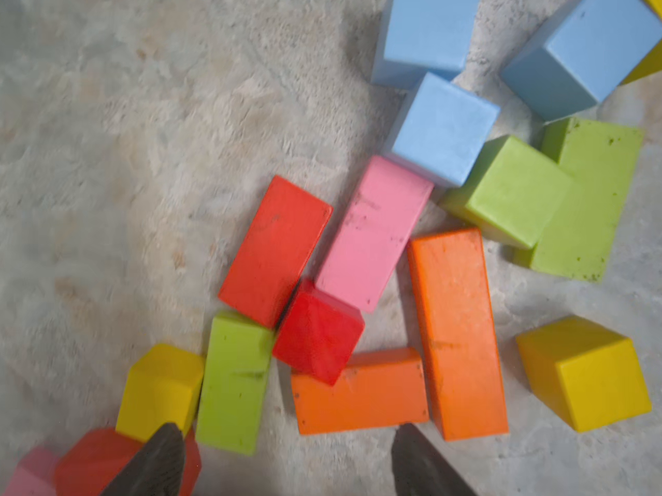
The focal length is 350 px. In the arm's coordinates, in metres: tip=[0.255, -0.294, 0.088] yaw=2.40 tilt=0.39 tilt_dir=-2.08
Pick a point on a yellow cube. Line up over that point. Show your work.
Yellow cube: pixel (581, 362)
Going straight down, the gripper lands at: (300, 357)
Gap right in the picture ≈ 0.109 m
Gap up in the picture ≈ 0.002 m
Picture right, in the arm's axes = (cos(yaw), sin(yaw)) = (cos(2.40), sin(2.40)) = (-0.737, 0.675)
Picture up, in the arm's axes = (-sin(yaw), cos(yaw)) = (-0.675, -0.737)
Move = gap right × picture right + gap up × picture up = 0.109 × (-0.737, 0.675) + 0.002 × (-0.675, -0.737) = (-0.082, 0.072) m
Goal = tip + move = (0.255, -0.294) + (-0.082, 0.072) = (0.173, -0.222) m
Distance to move = √((-0.082)² + 0.072²) = 0.109 m
Lined up before moving (within 0.02 m)? 0.109 ≥ 0.02, so no
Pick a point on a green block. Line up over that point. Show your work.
Green block: pixel (239, 349)
Going straight down, the gripper lands at: (300, 357)
Gap right in the picture ≈ -0.029 m
Gap up in the picture ≈ -0.002 m
Picture right, in the arm's axes = (cos(yaw), sin(yaw)) = (cos(2.40), sin(2.40)) = (-0.737, 0.675)
Picture up, in the arm's axes = (-sin(yaw), cos(yaw)) = (-0.675, -0.737)
Move = gap right × picture right + gap up × picture up = -0.029 × (-0.737, 0.675) + (-0.002) × (-0.675, -0.737) = (0.023, -0.018) m
Goal = tip + move = (0.255, -0.294) + (0.023, -0.018) = (0.278, -0.312) m
Distance to move = √(0.023² + (-0.018)²) = 0.029 m
Lined up before moving (within 0.02 m)? 0.029 ≥ 0.02, so no
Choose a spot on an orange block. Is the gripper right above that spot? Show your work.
Orange block: pixel (446, 256)
Going straight down, the gripper lands at: (300, 357)
Gap right in the picture ≈ 0.061 m
Gap up in the picture ≈ 0.038 m
Picture right, in the arm's axes = (cos(yaw), sin(yaw)) = (cos(2.40), sin(2.40)) = (-0.737, 0.675)
Picture up, in the arm's axes = (-sin(yaw), cos(yaw)) = (-0.675, -0.737)
Move = gap right × picture right + gap up × picture up = 0.061 × (-0.737, 0.675) + 0.038 × (-0.675, -0.737) = (-0.071, 0.013) m
Goal = tip + move = (0.255, -0.294) + (-0.071, 0.013) = (0.184, -0.281) m
Distance to move = √((-0.071)² + 0.013²) = 0.072 m
Lined up (within 0.02 m)? 0.072 ≥ 0.02, so no
